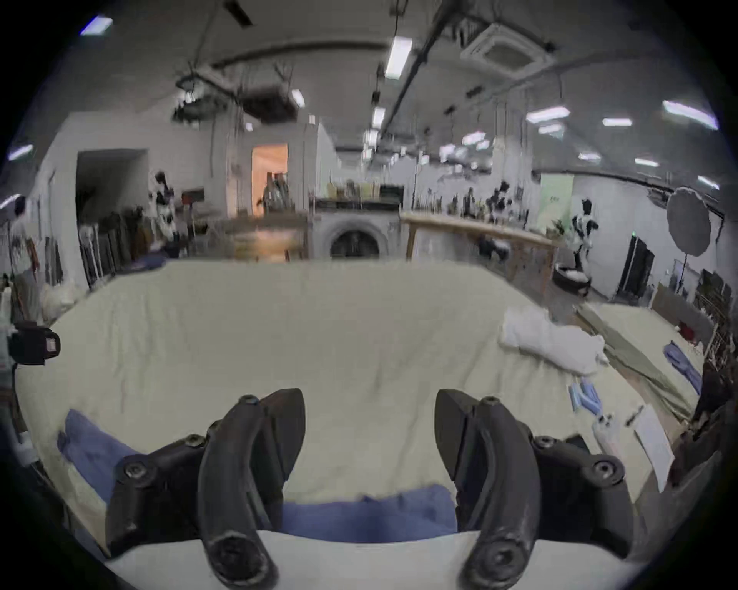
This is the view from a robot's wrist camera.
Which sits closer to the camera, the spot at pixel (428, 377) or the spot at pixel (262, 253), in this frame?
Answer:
spot at pixel (428, 377)
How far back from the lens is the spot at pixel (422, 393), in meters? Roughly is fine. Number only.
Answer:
0.34
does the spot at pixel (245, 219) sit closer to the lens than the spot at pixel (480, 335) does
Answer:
no
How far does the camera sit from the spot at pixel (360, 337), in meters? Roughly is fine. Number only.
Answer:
0.47
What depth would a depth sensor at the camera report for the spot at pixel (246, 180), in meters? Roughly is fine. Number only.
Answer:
5.24
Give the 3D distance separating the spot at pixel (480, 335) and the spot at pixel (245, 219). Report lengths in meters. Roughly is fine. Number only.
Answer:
1.63
